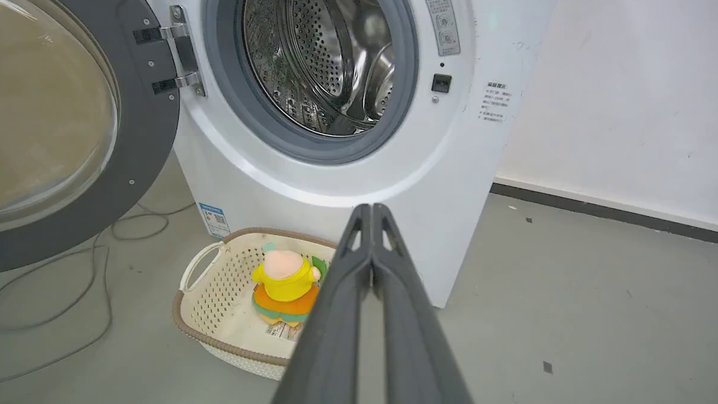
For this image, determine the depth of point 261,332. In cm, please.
It's roughly 58.7 cm from the lens.

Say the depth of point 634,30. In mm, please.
Roughly 594 mm.

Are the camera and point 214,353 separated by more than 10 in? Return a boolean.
True

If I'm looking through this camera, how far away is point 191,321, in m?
Close to 0.496 m.

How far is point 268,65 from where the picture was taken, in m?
Looks like 0.731 m.

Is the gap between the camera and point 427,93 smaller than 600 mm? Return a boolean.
True

